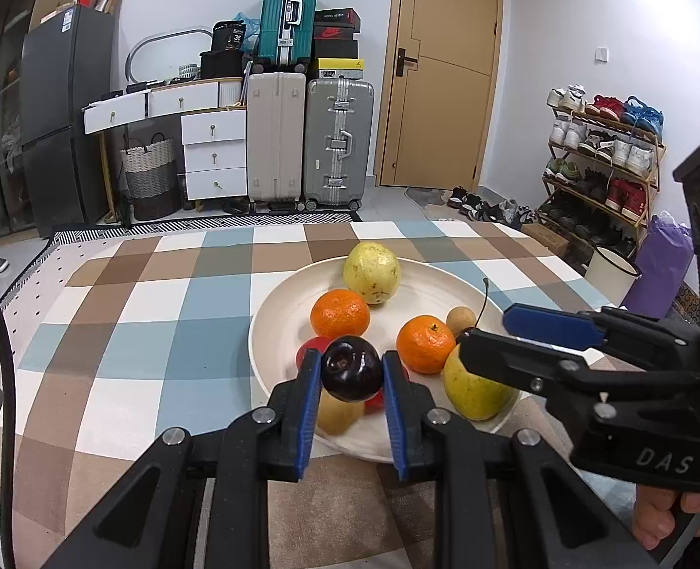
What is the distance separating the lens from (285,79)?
1.44 meters

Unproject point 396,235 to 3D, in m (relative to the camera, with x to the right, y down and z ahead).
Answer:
(0.072, -0.076, 0.454)

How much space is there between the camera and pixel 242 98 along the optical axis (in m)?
1.45

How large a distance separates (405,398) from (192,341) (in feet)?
0.72

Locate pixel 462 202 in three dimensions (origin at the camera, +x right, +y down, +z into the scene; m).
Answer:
(0.956, -0.695, 2.360)

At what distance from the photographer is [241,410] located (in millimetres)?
192

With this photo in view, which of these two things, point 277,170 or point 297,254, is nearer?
point 297,254

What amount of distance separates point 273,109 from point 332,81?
413mm

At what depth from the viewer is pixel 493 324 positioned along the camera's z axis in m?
0.26

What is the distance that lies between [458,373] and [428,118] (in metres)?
2.79

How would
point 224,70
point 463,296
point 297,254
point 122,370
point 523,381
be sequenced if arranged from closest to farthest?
1. point 523,381
2. point 122,370
3. point 463,296
4. point 297,254
5. point 224,70

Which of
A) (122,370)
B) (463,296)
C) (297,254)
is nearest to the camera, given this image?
(122,370)

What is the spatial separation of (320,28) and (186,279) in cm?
201.2

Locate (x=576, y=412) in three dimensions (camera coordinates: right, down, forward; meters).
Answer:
(0.083, 0.048, 0.080)

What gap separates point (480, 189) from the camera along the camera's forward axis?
9.718 feet

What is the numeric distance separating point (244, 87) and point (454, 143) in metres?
2.05

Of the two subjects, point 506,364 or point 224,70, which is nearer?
point 506,364

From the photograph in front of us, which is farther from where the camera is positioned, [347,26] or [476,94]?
[476,94]

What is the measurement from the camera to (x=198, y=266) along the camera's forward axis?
0.34m

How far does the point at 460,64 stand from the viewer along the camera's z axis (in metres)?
2.10

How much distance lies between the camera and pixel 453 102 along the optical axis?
2329 mm

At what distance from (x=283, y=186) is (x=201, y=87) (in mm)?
842

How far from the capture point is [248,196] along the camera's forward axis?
70.88 inches
